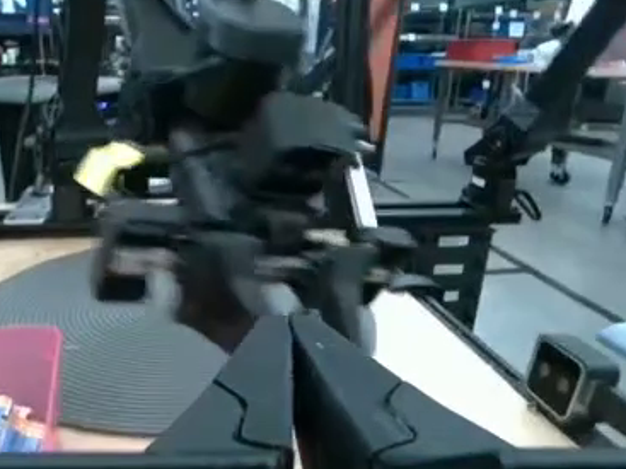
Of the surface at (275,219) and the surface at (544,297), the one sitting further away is the surface at (544,297).
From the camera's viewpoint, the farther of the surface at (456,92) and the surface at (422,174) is the surface at (456,92).
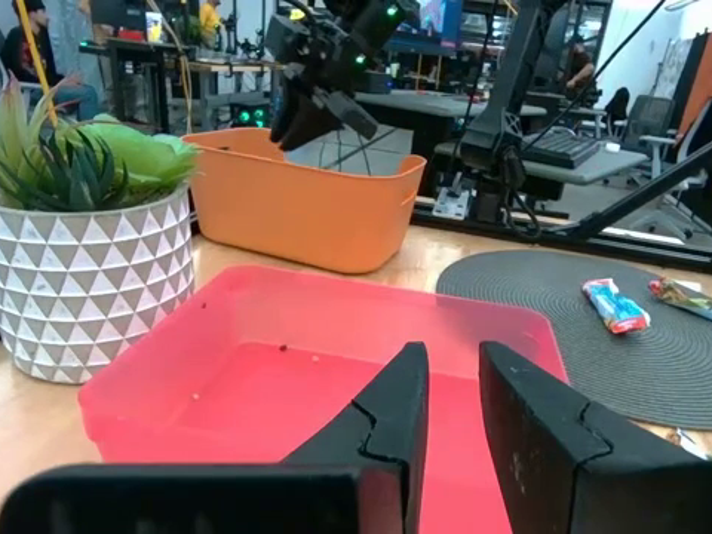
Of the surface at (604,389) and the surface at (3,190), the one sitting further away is the surface at (604,389).
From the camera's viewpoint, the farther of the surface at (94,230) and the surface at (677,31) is the surface at (677,31).
